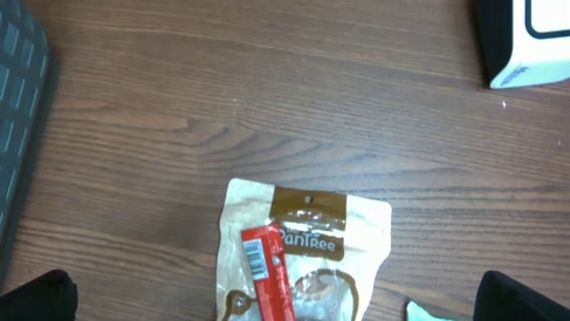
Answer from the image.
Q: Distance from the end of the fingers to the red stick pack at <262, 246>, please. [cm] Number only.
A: 23.2
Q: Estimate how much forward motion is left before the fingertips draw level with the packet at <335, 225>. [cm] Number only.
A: 21.0
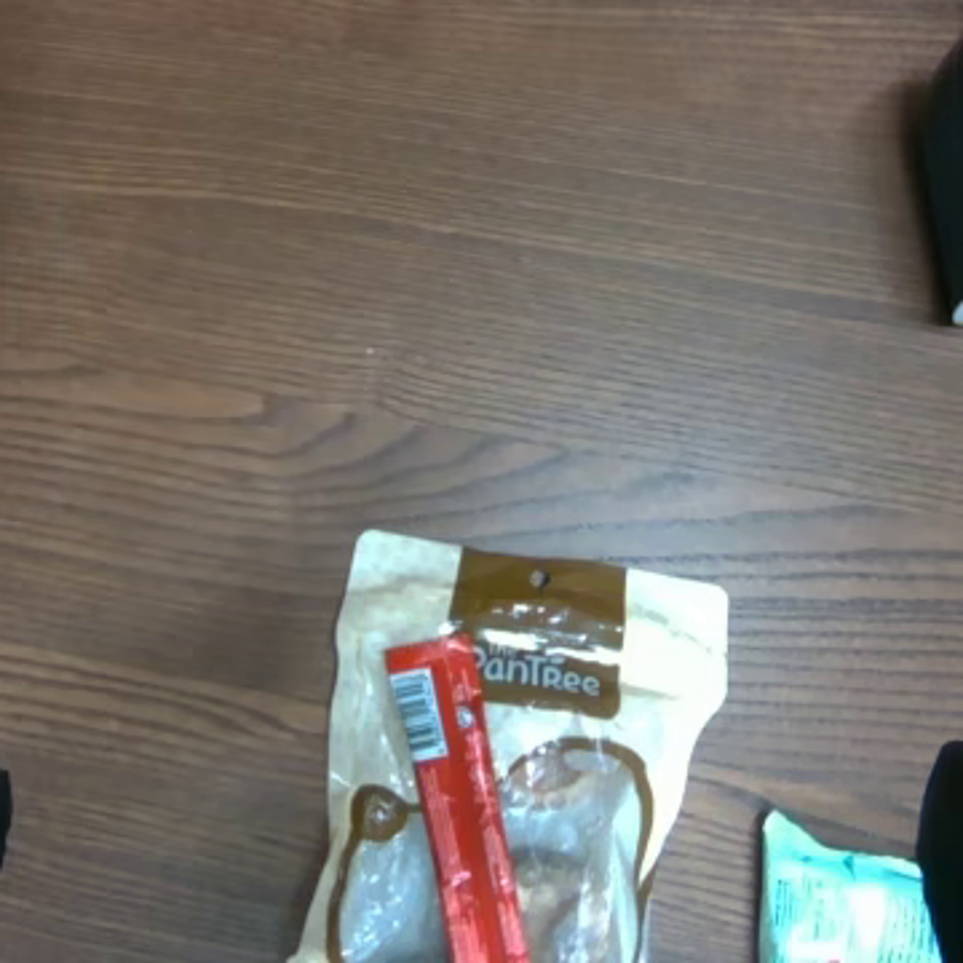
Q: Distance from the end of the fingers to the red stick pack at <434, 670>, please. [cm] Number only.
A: 23.3
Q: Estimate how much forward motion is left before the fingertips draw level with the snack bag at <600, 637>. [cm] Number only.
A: 21.0
